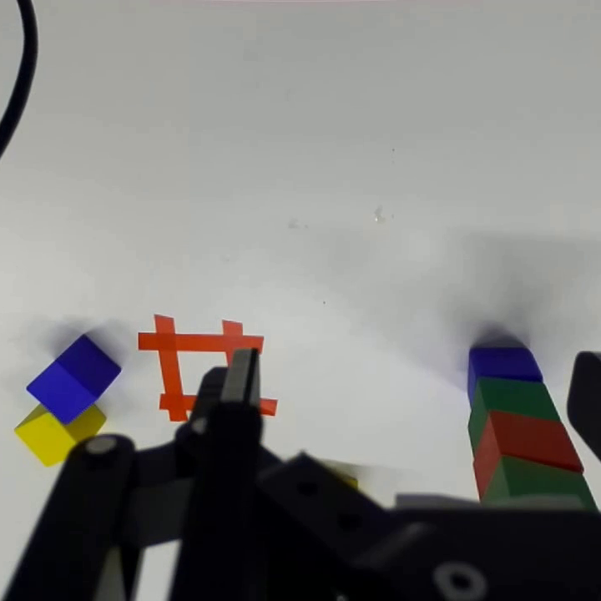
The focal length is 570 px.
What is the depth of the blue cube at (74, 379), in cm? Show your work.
Real span ≈ 5.0 cm
Edges: (55, 360), (96, 401)
Span in pixels = sqrt((96 - 55)^2 + (401 - 360)^2) = 58 px
Distance from the camera = focal length * real span / span in pixels = 570 * 5.0 / 58 = 49.1 cm
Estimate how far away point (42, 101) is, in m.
0.452
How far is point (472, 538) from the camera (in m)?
0.082
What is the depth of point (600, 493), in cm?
52.6
